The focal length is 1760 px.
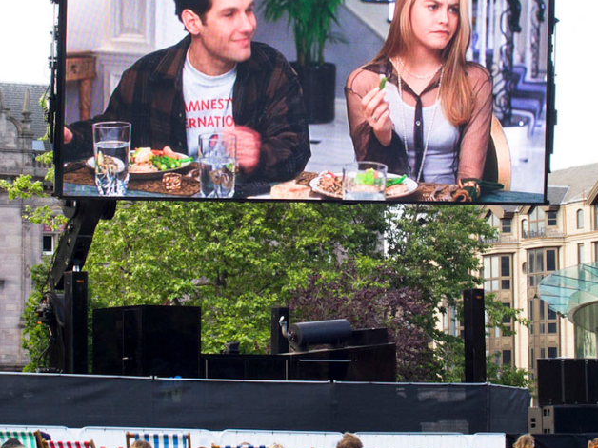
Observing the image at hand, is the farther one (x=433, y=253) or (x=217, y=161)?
(x=433, y=253)

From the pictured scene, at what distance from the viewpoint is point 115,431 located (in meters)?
21.0

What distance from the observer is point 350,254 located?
181 ft

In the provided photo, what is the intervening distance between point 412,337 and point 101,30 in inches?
1183

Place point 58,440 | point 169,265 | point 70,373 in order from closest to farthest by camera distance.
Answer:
point 58,440 → point 70,373 → point 169,265

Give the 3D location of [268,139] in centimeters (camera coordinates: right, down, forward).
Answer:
(-45, -124, 2584)

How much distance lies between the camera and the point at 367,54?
26.6 meters

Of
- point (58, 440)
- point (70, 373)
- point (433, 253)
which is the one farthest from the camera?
point (433, 253)

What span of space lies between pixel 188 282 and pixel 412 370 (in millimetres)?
11143

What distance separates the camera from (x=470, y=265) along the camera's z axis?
5855cm

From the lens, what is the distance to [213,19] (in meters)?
26.3

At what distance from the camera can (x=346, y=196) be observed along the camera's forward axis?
25.9 meters

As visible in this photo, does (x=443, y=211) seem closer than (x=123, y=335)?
No

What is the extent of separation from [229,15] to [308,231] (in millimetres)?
23011

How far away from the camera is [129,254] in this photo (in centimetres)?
4831

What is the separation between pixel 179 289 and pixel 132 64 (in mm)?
21133

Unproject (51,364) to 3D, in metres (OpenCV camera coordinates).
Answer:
(-3.77, 2.15, 26.99)

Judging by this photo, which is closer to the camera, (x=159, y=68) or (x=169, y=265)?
(x=159, y=68)

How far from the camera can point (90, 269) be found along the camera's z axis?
49.3 metres

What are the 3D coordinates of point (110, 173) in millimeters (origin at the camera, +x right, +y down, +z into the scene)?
(-2706, -727, 25372)

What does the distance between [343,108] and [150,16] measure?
10.4 ft

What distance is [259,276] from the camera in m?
48.2

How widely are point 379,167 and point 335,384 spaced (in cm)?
509
